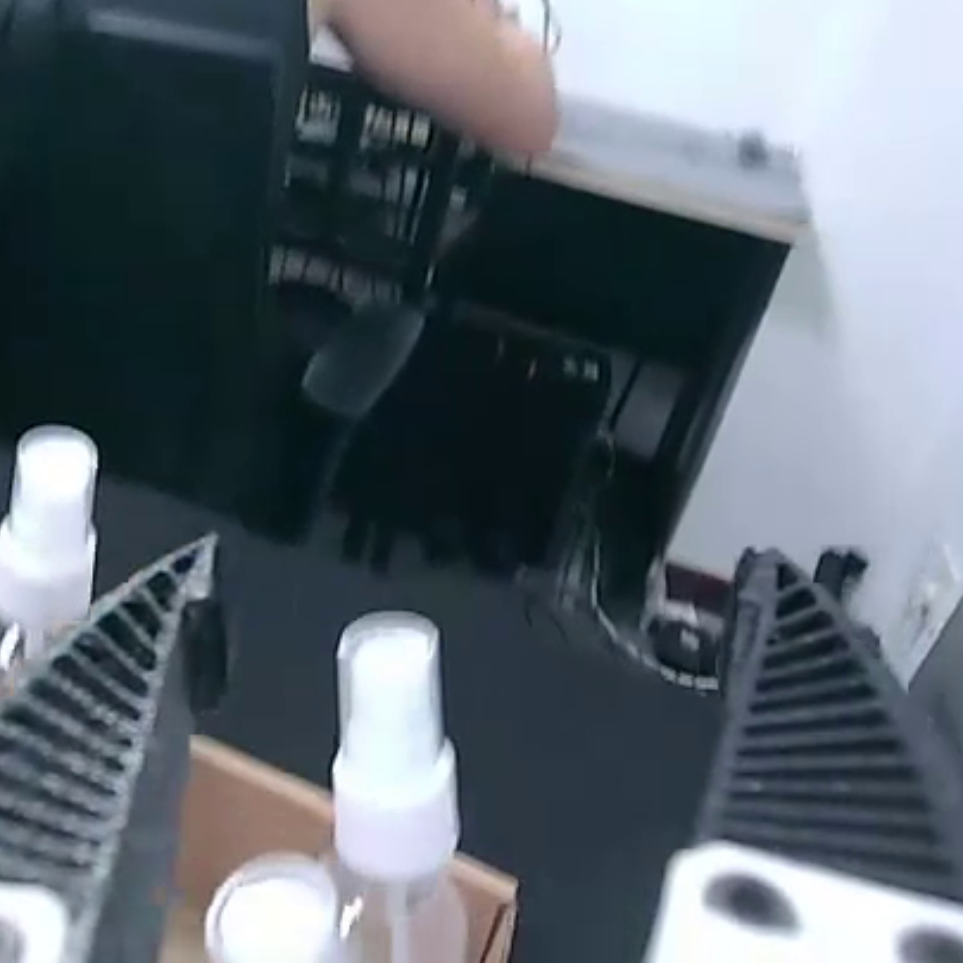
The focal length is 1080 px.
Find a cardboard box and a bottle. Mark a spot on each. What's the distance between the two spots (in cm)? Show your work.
Cardboard box: at (248, 809), depth: about 28.0 cm
Bottle: at (395, 762), depth: about 18.5 cm
Gap in the image plane: about 5.6 cm
Depth gap = 28.0 - 18.5 = 9.5 cm
Distance = sqrt(gap in the image plane^2 + depth gap^2) = sqrt(5.6^2 + 9.5^2) = 11.0 cm
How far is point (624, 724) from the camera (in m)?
0.390
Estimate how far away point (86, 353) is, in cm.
71.1
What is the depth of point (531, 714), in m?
0.385
